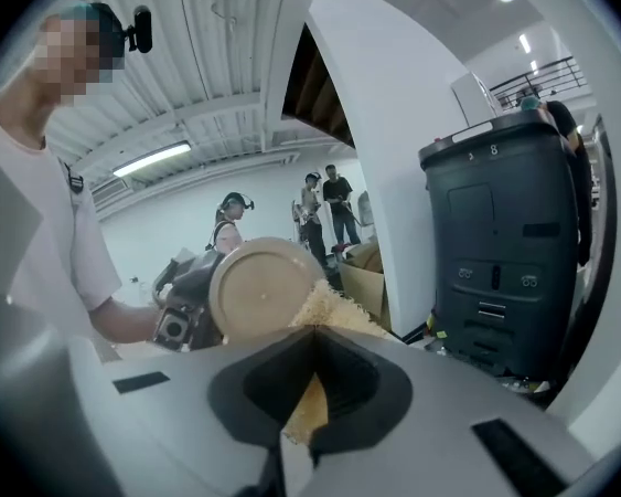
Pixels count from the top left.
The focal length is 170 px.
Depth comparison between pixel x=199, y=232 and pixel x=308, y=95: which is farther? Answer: Pixel x=199, y=232.
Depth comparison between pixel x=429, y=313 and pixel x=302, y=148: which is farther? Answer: Pixel x=302, y=148.
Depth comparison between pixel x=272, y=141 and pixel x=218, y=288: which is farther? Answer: Pixel x=272, y=141.
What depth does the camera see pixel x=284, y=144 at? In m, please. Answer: 2.5 m.
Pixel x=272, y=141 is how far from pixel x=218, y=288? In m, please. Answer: 3.0 m.
